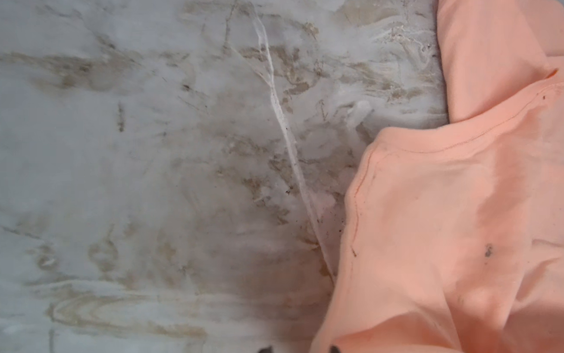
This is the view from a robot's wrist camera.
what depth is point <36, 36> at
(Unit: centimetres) approx. 18.1 centimetres
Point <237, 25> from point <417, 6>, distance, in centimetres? approx. 16.9 centimetres
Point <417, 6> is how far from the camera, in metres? approx. 0.267 metres
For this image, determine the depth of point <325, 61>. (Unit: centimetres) approx. 22.7 centimetres
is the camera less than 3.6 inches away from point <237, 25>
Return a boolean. false
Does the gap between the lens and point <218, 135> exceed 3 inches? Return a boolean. true
